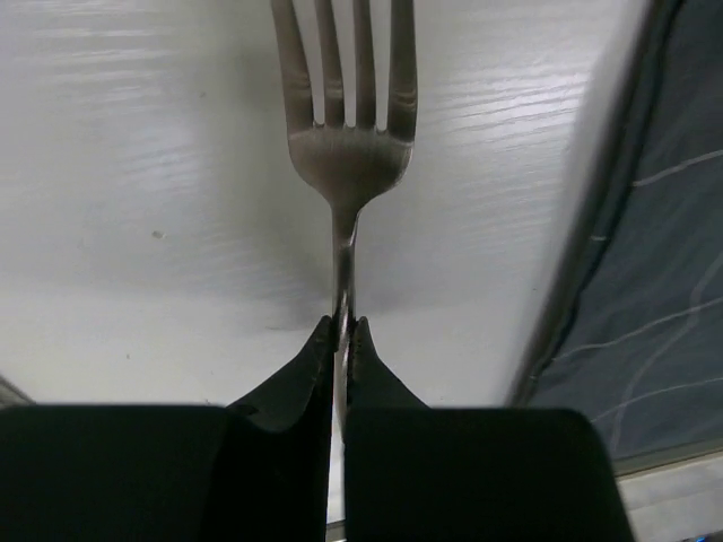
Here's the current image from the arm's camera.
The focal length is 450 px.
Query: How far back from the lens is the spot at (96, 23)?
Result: I'd say 0.087 metres.
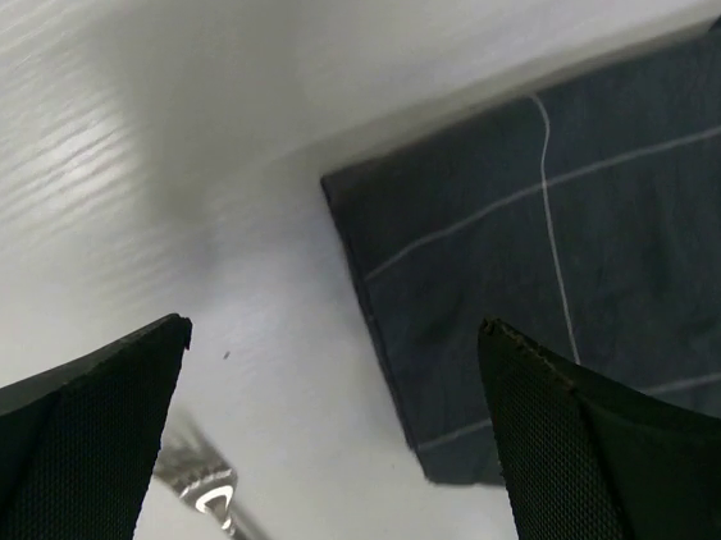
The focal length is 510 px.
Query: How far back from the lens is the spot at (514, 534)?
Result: I'd say 0.294 metres.
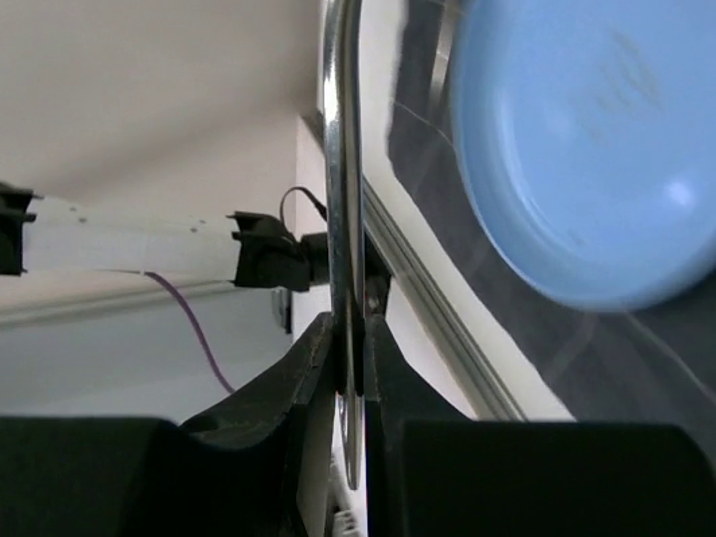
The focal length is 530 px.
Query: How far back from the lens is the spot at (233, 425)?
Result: I'd say 0.071 metres.
